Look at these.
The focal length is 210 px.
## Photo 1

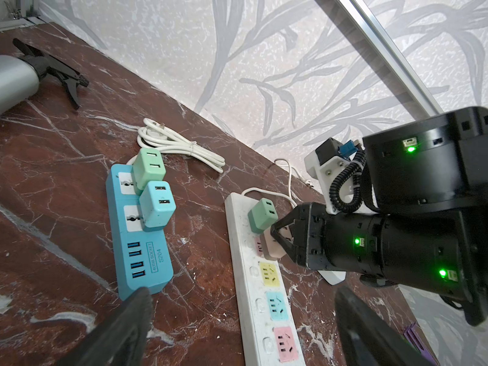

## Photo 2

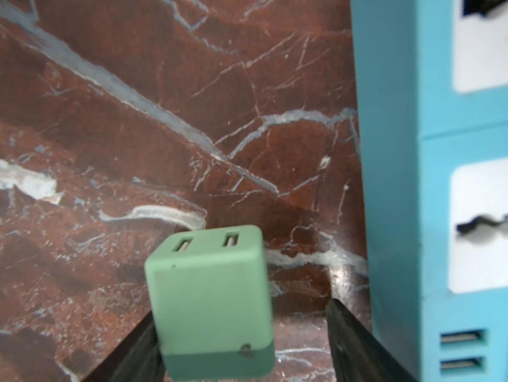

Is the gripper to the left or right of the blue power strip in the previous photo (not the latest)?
right
